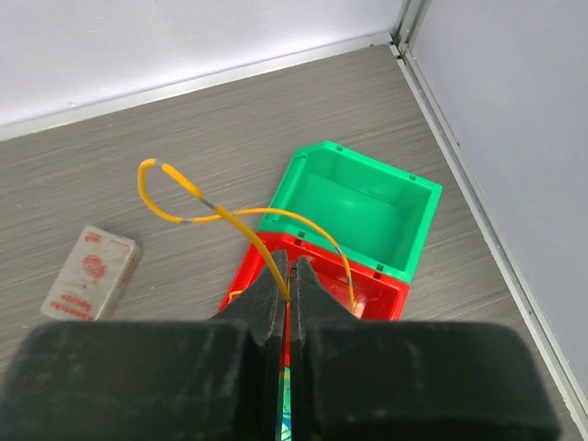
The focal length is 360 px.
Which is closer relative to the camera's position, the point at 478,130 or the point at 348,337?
the point at 348,337

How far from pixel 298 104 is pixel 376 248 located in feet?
0.782

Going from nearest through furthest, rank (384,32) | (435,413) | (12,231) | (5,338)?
(435,413) → (5,338) → (12,231) → (384,32)

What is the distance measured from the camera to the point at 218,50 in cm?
52.2

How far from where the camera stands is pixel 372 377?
3.2 cm

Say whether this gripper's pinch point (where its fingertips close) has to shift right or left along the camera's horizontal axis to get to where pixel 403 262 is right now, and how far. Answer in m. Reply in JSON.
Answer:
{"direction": "right", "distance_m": 0.121}

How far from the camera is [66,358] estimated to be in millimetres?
33

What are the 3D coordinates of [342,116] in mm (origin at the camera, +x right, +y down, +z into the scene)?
(68, -151, 521)

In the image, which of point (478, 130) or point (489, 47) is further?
point (478, 130)

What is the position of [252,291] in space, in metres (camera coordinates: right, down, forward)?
(-0.012, 0.020, 0.102)

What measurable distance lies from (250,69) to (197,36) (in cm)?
8.9

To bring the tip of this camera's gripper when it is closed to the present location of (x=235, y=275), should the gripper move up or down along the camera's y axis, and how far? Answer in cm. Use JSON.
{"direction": "down", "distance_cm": 5.0}

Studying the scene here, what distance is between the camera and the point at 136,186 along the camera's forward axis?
18.93 inches

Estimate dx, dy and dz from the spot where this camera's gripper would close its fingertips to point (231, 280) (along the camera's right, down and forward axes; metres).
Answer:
(-0.076, 0.057, 0.295)

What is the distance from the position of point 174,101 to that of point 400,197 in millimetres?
349

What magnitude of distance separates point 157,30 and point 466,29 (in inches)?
15.72

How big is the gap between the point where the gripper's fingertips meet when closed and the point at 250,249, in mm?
276

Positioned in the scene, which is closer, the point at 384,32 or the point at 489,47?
the point at 489,47

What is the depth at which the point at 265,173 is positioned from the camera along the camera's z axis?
0.490m

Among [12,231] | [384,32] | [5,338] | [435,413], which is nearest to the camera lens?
[435,413]

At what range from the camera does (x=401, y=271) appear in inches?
14.65

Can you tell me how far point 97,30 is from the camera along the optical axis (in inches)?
17.24

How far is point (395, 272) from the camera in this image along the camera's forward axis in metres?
0.371

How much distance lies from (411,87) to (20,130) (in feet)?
1.882

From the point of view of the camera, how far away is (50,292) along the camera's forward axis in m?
0.411

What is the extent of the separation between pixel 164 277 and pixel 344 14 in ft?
1.492

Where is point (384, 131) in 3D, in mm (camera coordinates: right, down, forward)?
(128, -127, 515)
